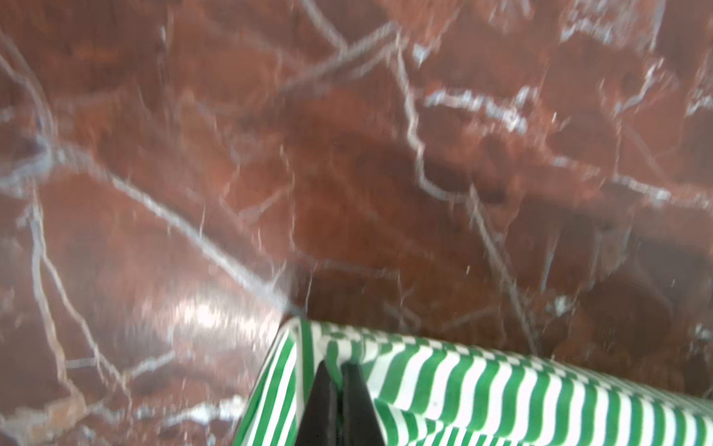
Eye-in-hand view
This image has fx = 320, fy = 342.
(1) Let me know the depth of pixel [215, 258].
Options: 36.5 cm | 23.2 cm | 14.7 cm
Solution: 14.7 cm
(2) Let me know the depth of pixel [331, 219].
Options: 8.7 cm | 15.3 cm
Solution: 15.3 cm
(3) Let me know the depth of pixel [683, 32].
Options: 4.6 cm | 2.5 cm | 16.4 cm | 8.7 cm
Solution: 16.4 cm
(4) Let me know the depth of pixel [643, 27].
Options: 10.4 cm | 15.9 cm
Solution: 15.9 cm
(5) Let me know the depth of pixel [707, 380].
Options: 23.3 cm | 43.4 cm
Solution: 23.3 cm
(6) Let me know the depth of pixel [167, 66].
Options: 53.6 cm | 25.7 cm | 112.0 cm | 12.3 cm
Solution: 12.3 cm
